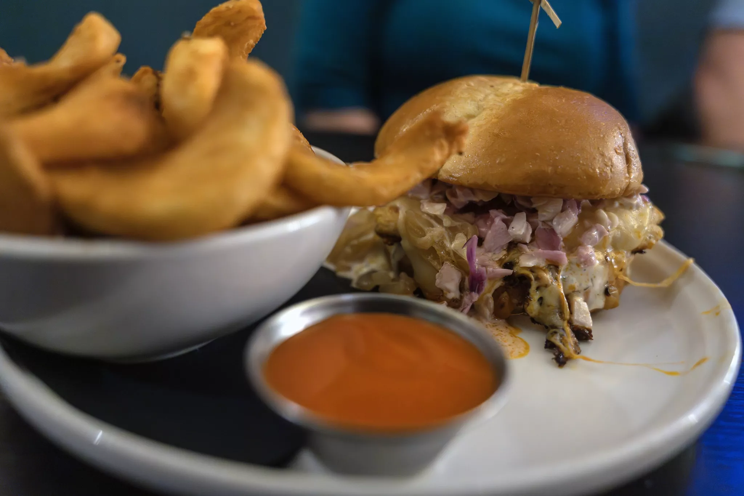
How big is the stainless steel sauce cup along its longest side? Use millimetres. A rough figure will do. I'd say 60 mm.
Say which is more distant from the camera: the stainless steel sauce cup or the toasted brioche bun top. The toasted brioche bun top is further.
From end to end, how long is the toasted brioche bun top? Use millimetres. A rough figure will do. About 95 mm, I think.
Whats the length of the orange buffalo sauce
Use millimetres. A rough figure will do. My estimate is 59 mm.
